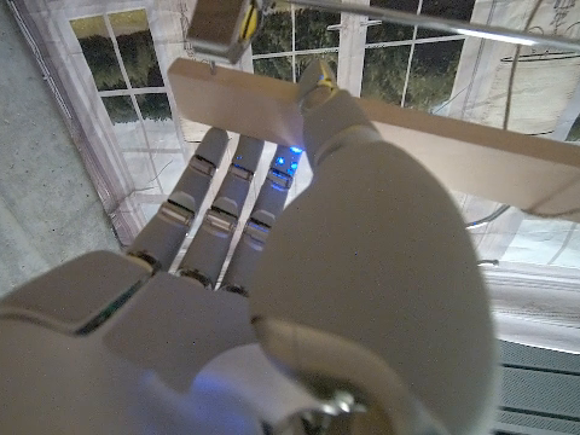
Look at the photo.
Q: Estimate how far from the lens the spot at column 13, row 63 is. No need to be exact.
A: 52 cm
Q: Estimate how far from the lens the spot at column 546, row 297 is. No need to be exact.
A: 70 cm
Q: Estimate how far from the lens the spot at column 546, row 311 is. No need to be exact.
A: 72 cm
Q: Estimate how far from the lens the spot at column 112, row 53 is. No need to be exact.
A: 51 cm
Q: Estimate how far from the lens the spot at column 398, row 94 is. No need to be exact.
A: 51 cm
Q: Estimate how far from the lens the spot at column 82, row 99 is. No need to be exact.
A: 56 cm
